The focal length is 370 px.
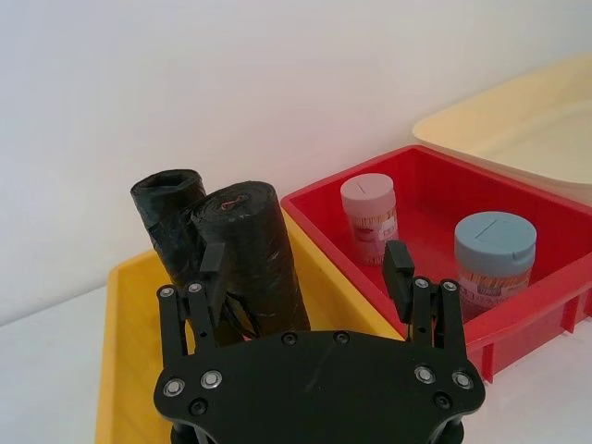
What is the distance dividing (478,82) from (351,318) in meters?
0.43

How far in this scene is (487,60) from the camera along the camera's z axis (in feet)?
1.63

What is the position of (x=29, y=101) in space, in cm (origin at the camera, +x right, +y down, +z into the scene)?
(-25.0, -10.7, 33.6)

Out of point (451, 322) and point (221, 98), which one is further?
point (221, 98)

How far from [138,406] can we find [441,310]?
0.21 meters

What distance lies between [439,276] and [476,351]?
0.13 meters

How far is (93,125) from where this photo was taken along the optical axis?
1.201 feet

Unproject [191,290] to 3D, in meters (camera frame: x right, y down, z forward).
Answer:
(-0.044, 0.030, 0.149)

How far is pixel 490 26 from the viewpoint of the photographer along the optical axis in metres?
0.47

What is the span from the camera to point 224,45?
0.38 meters

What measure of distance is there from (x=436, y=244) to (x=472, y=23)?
0.991 feet

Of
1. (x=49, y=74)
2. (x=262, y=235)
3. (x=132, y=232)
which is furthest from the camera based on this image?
(x=132, y=232)

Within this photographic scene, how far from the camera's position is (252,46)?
1.270 feet

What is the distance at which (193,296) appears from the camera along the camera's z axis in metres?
0.15

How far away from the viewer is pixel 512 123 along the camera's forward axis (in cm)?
53.3

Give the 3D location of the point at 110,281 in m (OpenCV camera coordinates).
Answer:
(-0.170, 0.059, 0.330)

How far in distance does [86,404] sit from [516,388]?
33.0 cm

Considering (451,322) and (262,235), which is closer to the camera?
(451,322)

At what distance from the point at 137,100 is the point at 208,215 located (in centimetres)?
25.1

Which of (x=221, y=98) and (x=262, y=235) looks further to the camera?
(x=221, y=98)

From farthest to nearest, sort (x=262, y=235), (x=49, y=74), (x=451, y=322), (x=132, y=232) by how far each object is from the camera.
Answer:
(x=132, y=232) > (x=49, y=74) > (x=262, y=235) > (x=451, y=322)

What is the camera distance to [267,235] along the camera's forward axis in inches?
7.45

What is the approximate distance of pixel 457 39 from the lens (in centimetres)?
46.6
